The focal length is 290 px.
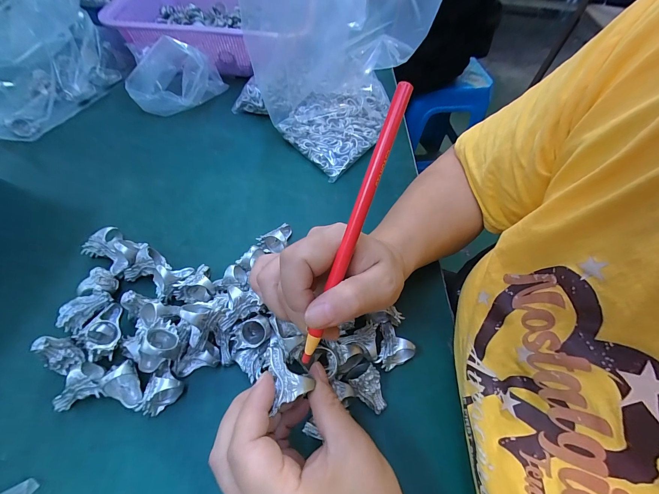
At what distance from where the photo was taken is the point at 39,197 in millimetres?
347

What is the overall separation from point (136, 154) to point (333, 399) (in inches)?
15.74

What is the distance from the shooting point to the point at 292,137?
400 millimetres

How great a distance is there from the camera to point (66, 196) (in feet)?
1.15

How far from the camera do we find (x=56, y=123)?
411 mm

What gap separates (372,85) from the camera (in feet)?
1.34

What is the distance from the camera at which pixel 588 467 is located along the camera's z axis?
0.463 feet

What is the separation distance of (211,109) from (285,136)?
0.443ft

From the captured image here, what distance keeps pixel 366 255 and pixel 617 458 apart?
0.15 meters

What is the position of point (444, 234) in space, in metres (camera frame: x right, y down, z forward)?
(0.105, -0.012, 0.268)

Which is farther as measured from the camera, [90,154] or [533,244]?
[90,154]

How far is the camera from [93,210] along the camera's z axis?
1.121 feet

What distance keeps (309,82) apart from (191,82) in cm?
16.2

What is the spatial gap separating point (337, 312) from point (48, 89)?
1.800ft

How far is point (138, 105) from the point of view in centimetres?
42.9

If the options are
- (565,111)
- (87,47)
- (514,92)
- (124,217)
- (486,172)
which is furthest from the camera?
(514,92)

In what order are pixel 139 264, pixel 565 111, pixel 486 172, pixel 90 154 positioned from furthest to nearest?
pixel 90 154, pixel 139 264, pixel 486 172, pixel 565 111

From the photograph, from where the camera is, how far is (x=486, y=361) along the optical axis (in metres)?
0.20

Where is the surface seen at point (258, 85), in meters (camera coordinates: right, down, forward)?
(-0.100, -0.228, 0.411)

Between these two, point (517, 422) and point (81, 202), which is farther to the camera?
point (81, 202)

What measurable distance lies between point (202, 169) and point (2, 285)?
0.23 meters

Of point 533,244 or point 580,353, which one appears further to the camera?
point 533,244

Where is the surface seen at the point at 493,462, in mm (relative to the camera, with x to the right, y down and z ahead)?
(100, 131, 177)
